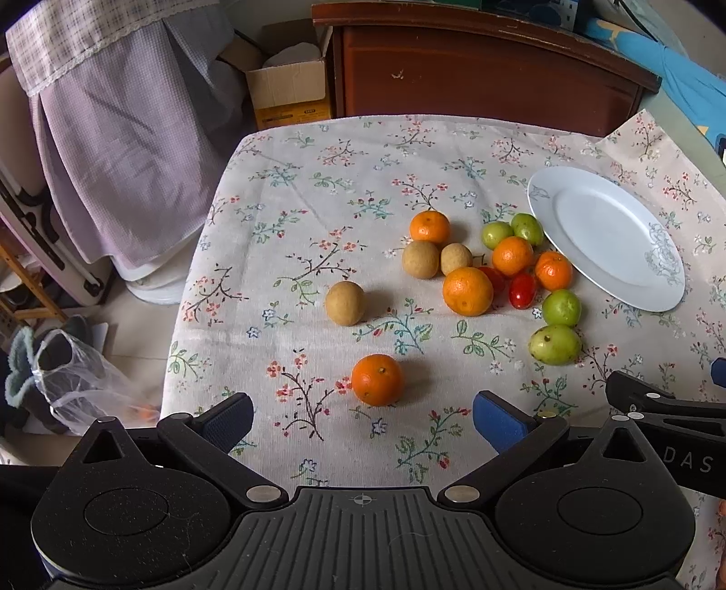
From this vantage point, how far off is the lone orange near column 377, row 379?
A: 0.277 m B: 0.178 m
B
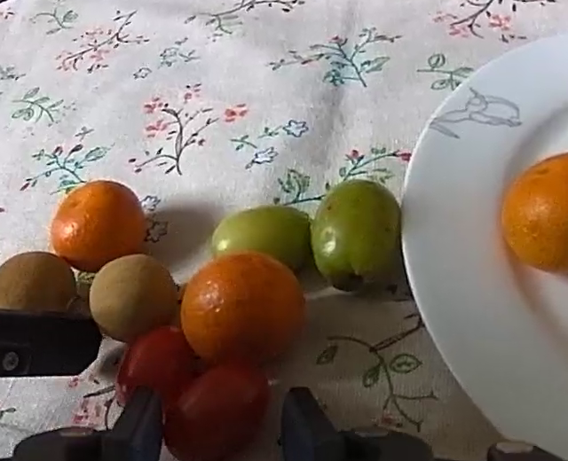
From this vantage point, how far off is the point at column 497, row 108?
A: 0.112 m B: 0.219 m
B
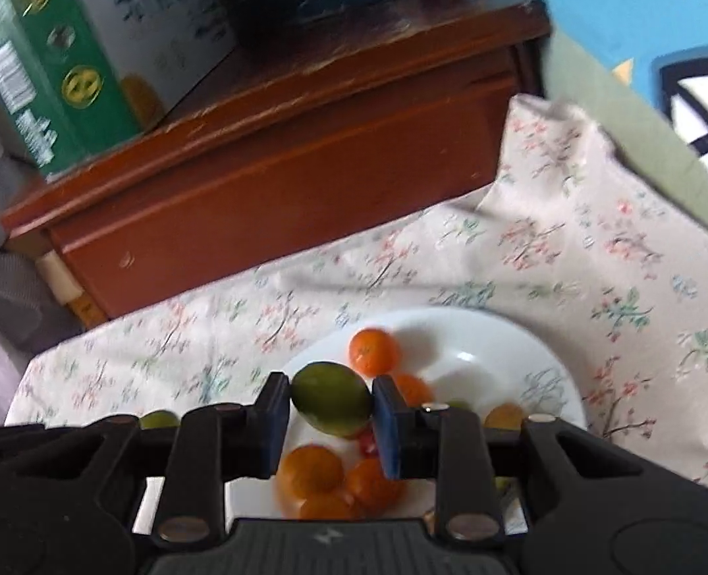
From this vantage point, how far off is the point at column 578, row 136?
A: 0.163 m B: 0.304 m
B
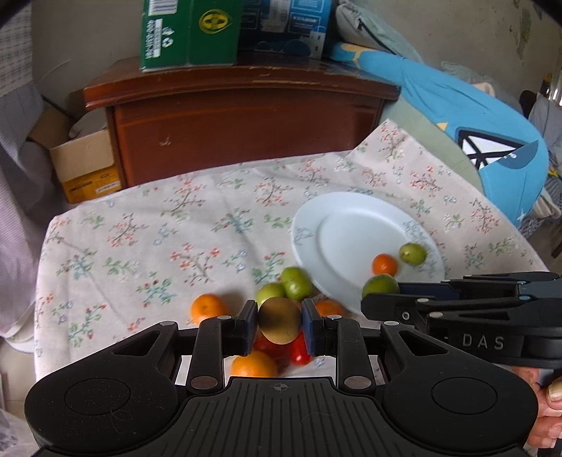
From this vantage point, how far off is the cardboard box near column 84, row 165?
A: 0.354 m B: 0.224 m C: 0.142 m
A
